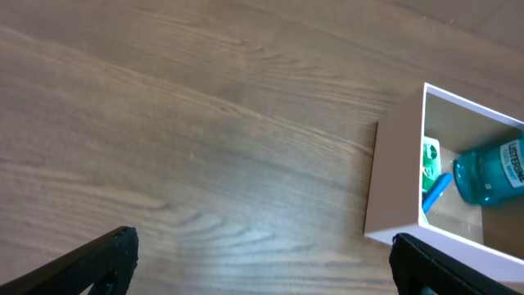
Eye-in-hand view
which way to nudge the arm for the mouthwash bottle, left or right Right, no doubt.
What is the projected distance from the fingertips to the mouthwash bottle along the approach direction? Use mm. The mouthwash bottle is 249 millimetres ahead.
